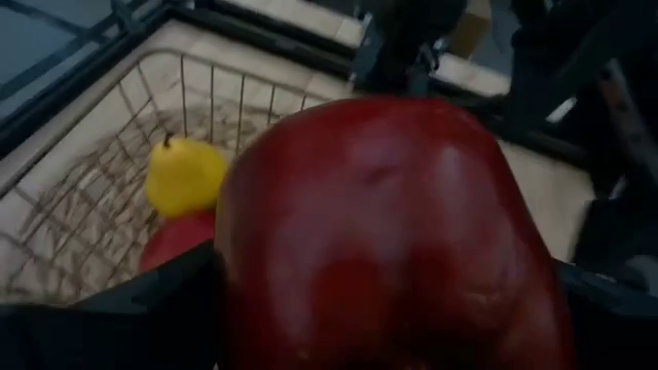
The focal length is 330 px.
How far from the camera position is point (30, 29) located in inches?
64.49

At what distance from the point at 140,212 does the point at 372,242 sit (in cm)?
33.5

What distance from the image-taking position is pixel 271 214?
0.066 meters

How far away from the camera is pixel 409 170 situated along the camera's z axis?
64mm

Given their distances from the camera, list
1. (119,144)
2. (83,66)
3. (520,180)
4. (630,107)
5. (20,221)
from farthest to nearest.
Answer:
(520,180), (83,66), (119,144), (20,221), (630,107)

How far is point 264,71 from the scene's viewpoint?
0.505m

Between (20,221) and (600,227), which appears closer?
(600,227)

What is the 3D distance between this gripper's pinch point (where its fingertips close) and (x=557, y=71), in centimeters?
12.5

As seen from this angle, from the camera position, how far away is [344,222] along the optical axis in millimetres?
62

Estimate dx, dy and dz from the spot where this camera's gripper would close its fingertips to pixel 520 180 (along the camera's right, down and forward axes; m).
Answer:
(0.275, -0.031, 0.387)

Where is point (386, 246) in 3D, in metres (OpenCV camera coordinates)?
(0.010, 0.011, 0.061)

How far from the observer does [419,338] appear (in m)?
0.059

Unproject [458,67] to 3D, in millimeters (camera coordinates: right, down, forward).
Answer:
(241, -229, 629)

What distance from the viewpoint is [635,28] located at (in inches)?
5.76

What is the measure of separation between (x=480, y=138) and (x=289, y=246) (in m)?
0.047

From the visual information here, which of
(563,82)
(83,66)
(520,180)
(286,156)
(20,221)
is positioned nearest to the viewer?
(286,156)

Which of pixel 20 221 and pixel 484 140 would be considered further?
pixel 20 221

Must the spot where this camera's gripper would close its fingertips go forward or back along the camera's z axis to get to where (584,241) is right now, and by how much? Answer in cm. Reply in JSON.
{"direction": "forward", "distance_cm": 6.7}

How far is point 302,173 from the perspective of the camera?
67 millimetres

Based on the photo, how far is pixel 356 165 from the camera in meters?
0.066

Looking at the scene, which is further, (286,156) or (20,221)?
(20,221)

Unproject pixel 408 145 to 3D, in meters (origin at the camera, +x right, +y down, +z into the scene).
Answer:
(0.015, -0.009, 0.067)

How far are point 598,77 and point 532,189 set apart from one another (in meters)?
0.352

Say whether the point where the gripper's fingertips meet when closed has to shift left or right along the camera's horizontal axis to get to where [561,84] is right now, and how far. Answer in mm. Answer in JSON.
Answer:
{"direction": "right", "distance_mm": 94}

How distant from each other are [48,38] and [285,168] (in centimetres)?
221.1

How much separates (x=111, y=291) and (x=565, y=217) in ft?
1.839

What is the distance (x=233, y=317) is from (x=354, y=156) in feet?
0.132
